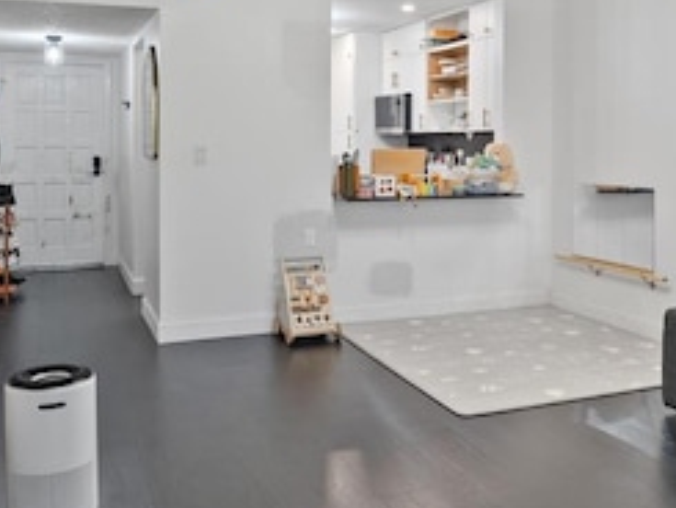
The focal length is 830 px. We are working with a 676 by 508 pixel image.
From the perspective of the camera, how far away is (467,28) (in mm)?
6979

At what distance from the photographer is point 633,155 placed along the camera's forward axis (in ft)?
18.4

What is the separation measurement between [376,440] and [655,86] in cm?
312

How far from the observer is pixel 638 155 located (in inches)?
219

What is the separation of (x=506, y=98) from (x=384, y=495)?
13.0ft

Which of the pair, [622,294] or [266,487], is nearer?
[266,487]

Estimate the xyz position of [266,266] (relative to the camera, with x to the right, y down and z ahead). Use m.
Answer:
(-0.49, 0.07, 5.99)

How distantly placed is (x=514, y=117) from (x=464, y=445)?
341cm

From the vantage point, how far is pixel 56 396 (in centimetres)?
290

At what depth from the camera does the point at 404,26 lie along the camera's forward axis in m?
8.13

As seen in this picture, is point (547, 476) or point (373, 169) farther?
point (373, 169)

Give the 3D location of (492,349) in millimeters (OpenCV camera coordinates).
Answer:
(1021, 604, 5405)

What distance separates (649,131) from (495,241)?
5.31ft

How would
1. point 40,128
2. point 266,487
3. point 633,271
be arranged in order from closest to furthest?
point 266,487, point 633,271, point 40,128

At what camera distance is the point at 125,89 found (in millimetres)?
8395

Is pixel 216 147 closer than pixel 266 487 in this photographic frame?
No

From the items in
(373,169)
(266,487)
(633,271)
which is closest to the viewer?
(266,487)

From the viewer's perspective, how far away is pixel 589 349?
211 inches

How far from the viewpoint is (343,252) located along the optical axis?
246 inches

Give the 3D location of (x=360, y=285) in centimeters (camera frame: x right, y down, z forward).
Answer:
(19, 22, 630)

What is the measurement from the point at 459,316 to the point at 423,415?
224cm

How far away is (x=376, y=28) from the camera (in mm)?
8474

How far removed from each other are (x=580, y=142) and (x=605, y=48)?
76 centimetres
